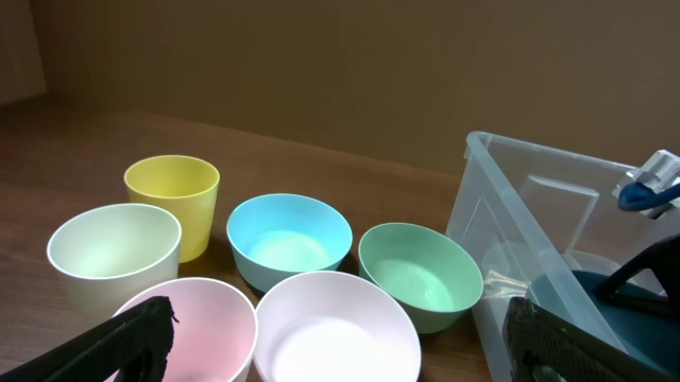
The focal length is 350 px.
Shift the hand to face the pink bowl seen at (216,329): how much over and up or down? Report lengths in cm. left by 7.9 cm, down by 10.4 cm
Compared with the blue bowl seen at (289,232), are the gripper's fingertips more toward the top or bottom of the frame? bottom
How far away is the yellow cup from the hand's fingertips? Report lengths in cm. 29.3 cm
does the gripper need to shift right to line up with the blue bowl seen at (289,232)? no
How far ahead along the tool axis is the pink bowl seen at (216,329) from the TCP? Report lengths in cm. 8.7 cm
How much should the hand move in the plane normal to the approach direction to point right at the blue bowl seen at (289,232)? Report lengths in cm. left by 5.8 cm, down by 14.0 cm
